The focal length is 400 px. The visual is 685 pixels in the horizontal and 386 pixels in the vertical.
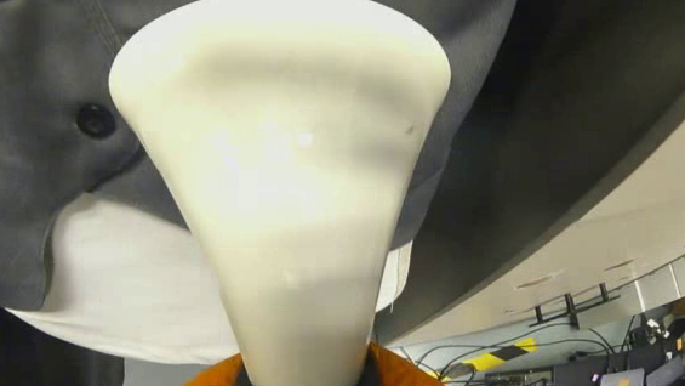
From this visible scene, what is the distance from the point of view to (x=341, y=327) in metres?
0.11

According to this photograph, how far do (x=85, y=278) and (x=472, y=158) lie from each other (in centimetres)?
26.7

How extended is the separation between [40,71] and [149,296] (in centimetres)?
19.1

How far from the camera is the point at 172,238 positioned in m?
0.20

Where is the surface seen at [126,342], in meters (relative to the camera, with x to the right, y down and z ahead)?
(-0.186, 0.151, 0.287)

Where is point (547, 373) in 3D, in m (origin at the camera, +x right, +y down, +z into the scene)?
(0.456, 0.443, 0.697)

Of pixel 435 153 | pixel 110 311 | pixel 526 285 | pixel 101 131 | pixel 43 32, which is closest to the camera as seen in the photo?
pixel 43 32

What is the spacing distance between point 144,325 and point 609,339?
1.54 m

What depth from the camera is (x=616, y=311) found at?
0.91 metres

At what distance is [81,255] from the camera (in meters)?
0.20

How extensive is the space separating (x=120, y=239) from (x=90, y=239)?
0.02m

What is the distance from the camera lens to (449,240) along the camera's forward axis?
0.31m

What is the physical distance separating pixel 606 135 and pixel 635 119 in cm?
1.9

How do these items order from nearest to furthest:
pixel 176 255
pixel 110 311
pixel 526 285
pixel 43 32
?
pixel 43 32 → pixel 176 255 → pixel 110 311 → pixel 526 285

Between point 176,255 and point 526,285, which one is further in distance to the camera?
point 526,285

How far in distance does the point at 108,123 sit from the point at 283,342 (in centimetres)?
11.2

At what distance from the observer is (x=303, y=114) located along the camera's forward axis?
0.10 meters

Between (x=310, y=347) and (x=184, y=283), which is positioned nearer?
(x=310, y=347)

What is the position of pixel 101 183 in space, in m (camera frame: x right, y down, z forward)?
(-0.111, -0.005, 0.159)

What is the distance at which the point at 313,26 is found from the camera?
3.94 inches

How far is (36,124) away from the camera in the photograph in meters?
0.12

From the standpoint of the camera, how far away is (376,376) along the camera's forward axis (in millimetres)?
117

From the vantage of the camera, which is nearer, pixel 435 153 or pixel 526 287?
pixel 435 153
